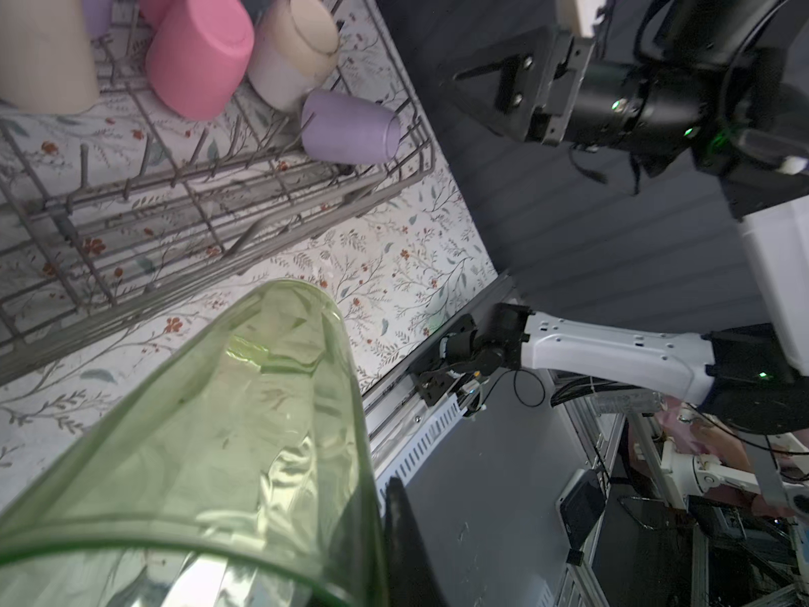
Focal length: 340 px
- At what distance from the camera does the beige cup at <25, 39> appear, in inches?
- Somewhere near 9.3 inches.
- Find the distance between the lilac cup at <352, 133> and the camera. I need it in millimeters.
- About 395 millimeters from the camera.
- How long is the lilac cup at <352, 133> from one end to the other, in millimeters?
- Around 120 millimeters long.
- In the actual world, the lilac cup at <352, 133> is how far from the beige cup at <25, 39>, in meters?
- Straight line: 0.269 meters.
